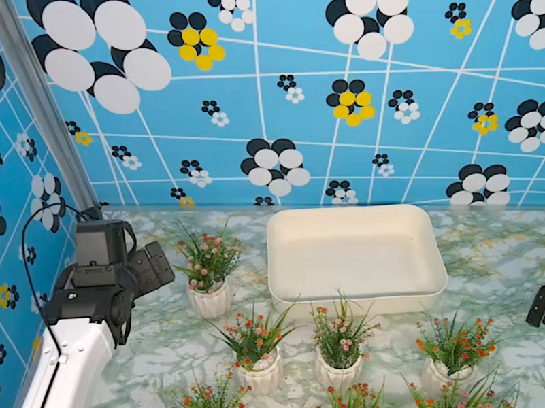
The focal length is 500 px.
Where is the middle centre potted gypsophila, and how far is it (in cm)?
(340, 334), 85.9 cm
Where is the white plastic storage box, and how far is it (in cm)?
(388, 258), 115.1 cm
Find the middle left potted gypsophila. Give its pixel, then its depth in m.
(255, 339), 0.850 m
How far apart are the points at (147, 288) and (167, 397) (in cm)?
27.8
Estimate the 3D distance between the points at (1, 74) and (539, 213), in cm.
119.2
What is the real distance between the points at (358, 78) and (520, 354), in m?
0.634
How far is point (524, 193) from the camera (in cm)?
123.9
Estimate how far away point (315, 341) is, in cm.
87.4
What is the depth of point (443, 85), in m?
1.019
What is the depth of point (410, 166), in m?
1.187
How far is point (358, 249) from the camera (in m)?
1.149
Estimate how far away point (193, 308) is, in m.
1.012
